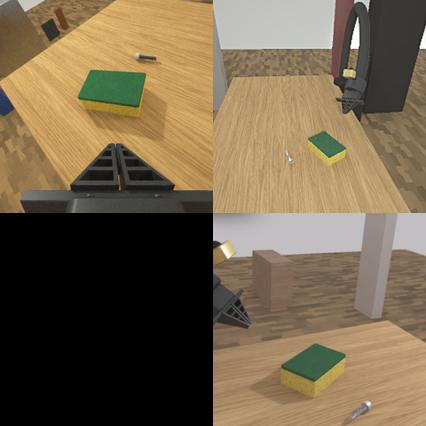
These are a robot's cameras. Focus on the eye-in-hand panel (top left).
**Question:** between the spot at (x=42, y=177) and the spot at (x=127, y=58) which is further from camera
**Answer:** The spot at (x=42, y=177).

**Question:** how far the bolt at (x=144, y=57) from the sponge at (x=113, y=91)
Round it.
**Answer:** 0.13 m.

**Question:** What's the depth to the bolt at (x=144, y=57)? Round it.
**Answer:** 0.28 m.

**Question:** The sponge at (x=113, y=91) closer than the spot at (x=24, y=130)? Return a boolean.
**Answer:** True

